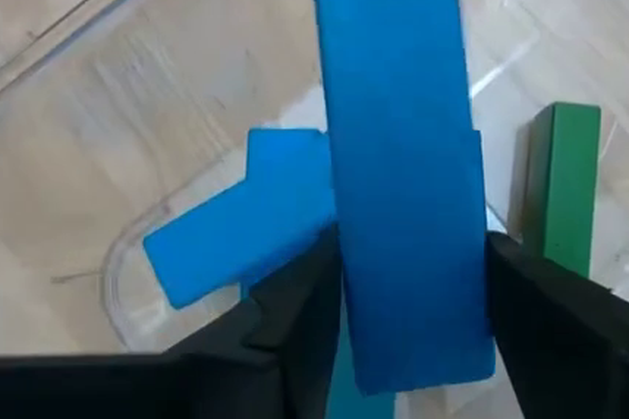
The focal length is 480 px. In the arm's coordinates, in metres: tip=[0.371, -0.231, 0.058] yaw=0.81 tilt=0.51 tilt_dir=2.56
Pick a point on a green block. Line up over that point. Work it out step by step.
Green block: pixel (565, 186)
Going straight down, the gripper lands at: (415, 254)
Gap right in the picture ≈ 0.046 m
Gap up in the picture ≈ 0.019 m
Picture right, in the arm's axes = (cos(yaw), sin(yaw)) = (cos(0.81), sin(0.81)) = (0.689, 0.724)
Picture up, in the arm's axes = (-sin(yaw), cos(yaw)) = (-0.724, 0.689)
Move = gap right * picture right + gap up * picture up = 0.046 * (0.689, 0.724) + 0.019 * (-0.724, 0.689) = (0.018, 0.046) m
Target = tip + move = (0.371, -0.231) + (0.018, 0.046) = (0.389, -0.185) m
Distance to move = sqrt(0.018^2 + 0.046^2) = 0.049 m
Lined up before moving (within 0.02 m)? 0.049 >= 0.02, so no
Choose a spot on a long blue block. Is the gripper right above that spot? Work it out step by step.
Long blue block: pixel (396, 157)
Going straight down, the gripper lands at: (415, 254)
Gap right in the picture ≈ -0.003 m
Gap up in the picture ≈ 0.019 m
Picture right, in the arm's axes = (cos(yaw), sin(yaw)) = (cos(0.81), sin(0.81)) = (0.689, 0.724)
Picture up, in the arm's axes = (-sin(yaw), cos(yaw)) = (-0.724, 0.689)
Move = gap right * picture right + gap up * picture up = -0.003 * (0.689, 0.724) + 0.019 * (-0.724, 0.689) = (-0.016, 0.011) m
Target = tip + move = (0.371, -0.231) + (-0.016, 0.011) = (0.355, -0.220) m
Distance to move = sqrt((-0.016)^2 + 0.011^2) = 0.019 m
Lined up (within 0.02 m)? 0.019 < 0.02, so yes
